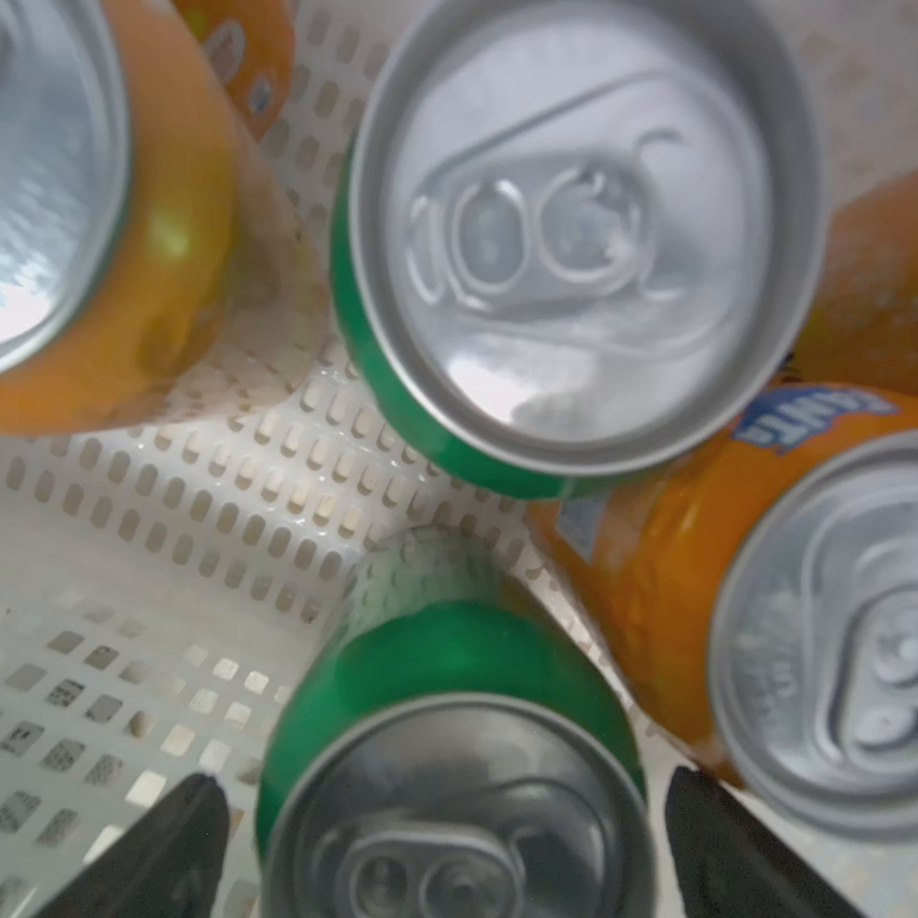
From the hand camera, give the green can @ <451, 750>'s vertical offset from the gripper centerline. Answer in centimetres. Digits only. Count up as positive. 2.6
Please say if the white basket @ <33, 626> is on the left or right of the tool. left
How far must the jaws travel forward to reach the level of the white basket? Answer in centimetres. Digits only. 5.2
